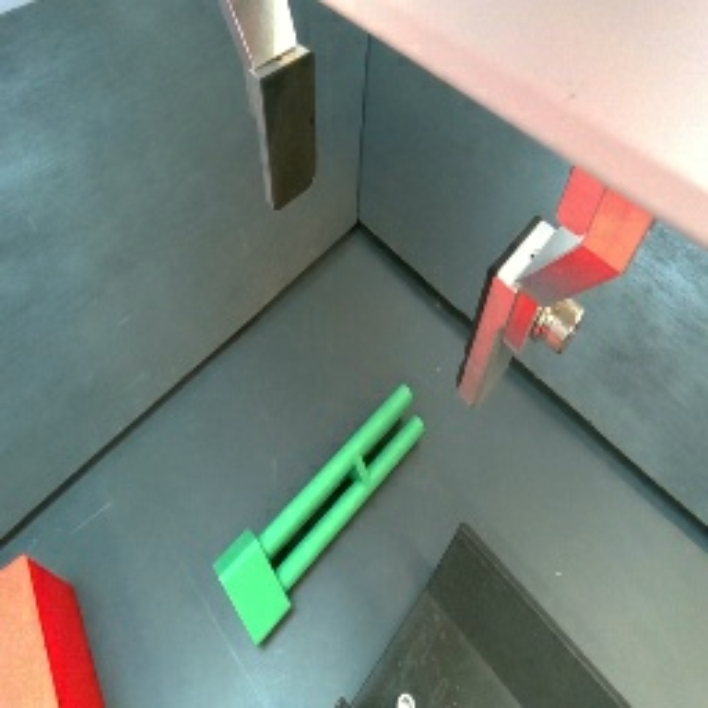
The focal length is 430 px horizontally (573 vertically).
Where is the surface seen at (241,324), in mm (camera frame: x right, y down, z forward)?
(-85, -20, 355)

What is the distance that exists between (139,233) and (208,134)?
79mm

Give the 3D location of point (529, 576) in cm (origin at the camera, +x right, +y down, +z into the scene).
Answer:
(11.6, 10.4, 27.2)

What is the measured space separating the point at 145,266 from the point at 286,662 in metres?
0.224

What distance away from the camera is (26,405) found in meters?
0.282

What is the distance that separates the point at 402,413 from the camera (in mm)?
297

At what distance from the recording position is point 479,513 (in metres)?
0.291

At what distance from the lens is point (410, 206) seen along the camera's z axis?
14.94 inches

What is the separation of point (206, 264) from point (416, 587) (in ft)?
0.766

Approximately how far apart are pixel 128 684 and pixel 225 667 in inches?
2.19

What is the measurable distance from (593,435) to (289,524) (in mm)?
225

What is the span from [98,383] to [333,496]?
0.176 m

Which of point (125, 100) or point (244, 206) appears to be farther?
point (244, 206)

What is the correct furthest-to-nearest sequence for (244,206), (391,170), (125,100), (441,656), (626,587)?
(391,170)
(244,206)
(125,100)
(626,587)
(441,656)

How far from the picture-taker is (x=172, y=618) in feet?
0.864

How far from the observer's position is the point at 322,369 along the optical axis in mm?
345

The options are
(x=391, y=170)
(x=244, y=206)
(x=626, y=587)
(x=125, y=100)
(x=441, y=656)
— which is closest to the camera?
(x=441, y=656)

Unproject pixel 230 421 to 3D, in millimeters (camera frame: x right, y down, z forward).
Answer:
(-86, 36, 324)

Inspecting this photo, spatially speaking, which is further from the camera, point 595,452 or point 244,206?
point 244,206

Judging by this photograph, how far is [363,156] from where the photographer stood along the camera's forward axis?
0.404 metres

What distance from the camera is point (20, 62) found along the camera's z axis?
0.899 feet

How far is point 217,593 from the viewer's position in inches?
10.62

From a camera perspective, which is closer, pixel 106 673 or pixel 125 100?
pixel 106 673
